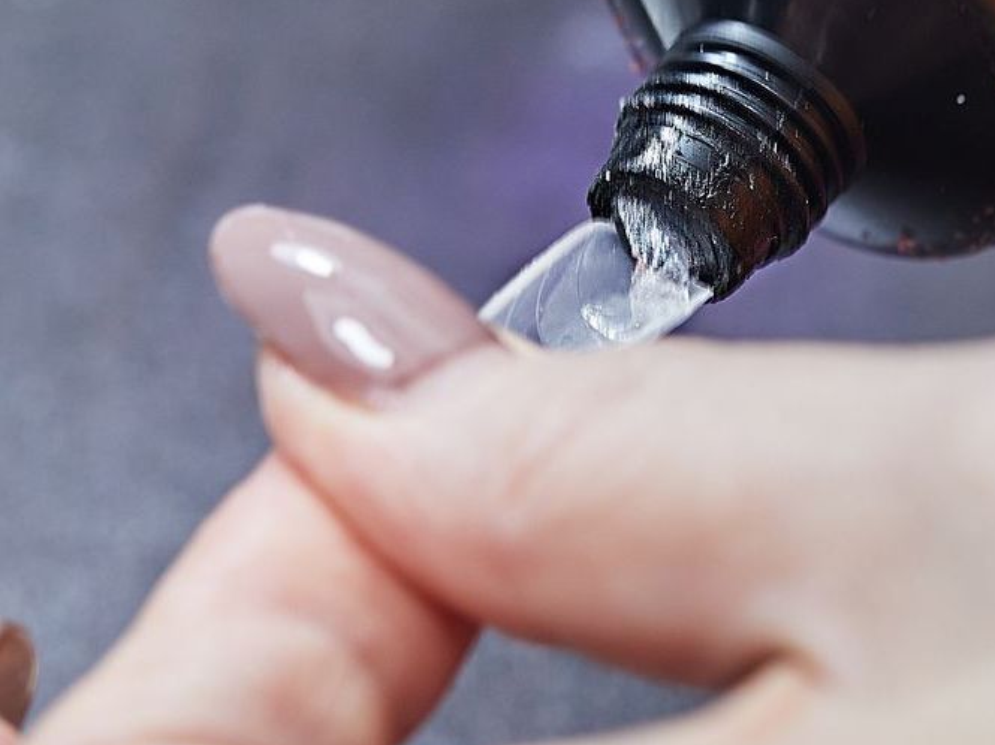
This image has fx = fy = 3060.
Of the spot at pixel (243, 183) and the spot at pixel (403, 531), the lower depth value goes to the spot at pixel (403, 531).
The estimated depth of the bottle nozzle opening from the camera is 7.4 in.
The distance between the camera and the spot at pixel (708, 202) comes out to 7.4 in.
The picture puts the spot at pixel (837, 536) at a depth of 6.1 in.
